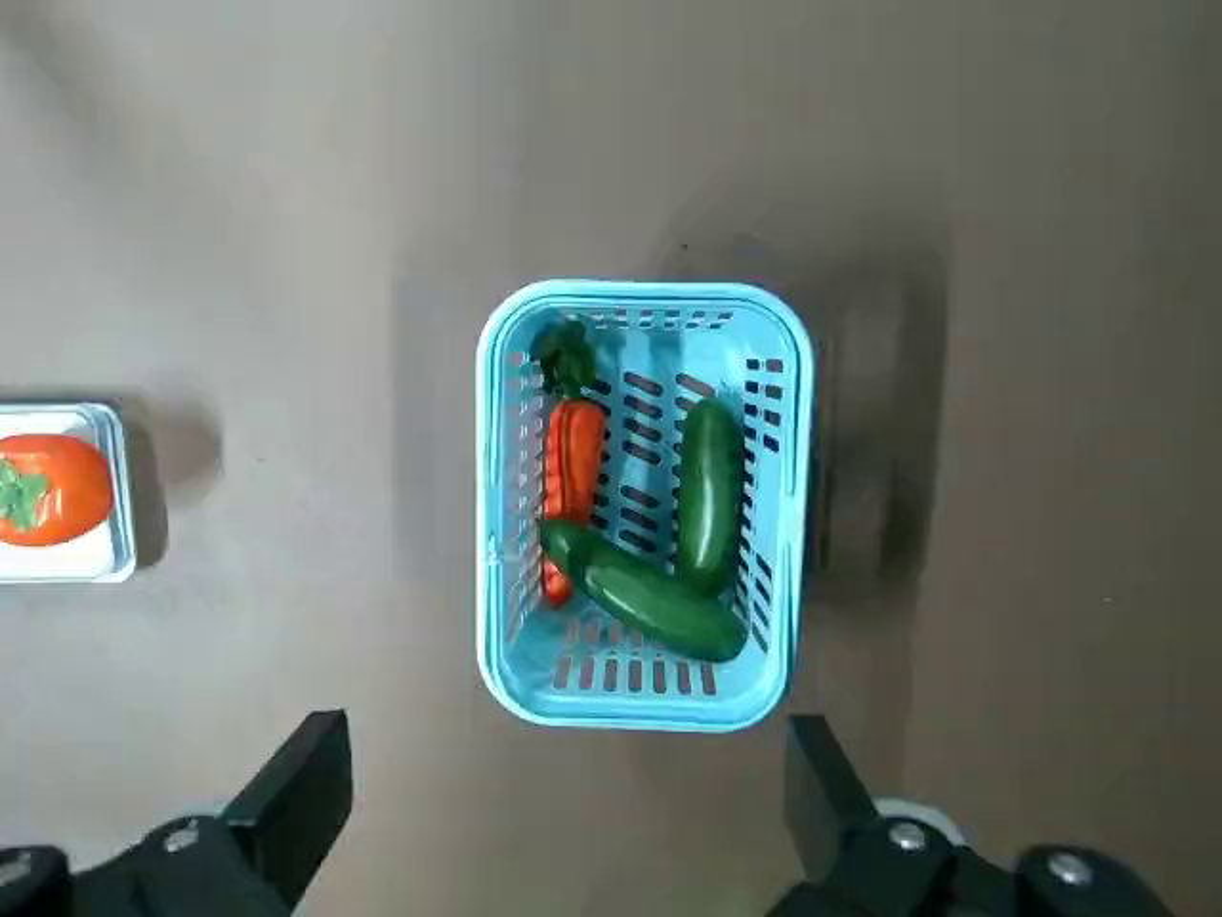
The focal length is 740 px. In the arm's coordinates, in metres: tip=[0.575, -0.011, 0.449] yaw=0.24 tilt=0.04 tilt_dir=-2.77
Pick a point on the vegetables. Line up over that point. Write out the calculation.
Vegetables: at (707, 497)
Spot straight below the gripper: (628, 462)
Gap right in the picture ≈ 0.060 m
Gap up in the picture ≈ -0.022 m
Picture right, in the arm's axes = (cos(yaw), sin(yaw)) = (cos(0.24), sin(0.24)) = (0.971, 0.238)
Picture up, in the arm's axes = (-sin(yaw), cos(yaw)) = (-0.238, 0.971)
Move = gap right * picture right + gap up * picture up = 0.060 * (0.971, 0.238) + (-0.022) * (-0.238, 0.971) = (0.063, -0.007) m
Goal = tip + move = (0.575, -0.011) + (0.063, -0.007) = (0.638, -0.018) m
Length of the move = sqrt(0.063^2 + (-0.007)^2) = 0.063 m
Lined up before moving (within 0.02 m)? 0.063 >= 0.02, so no
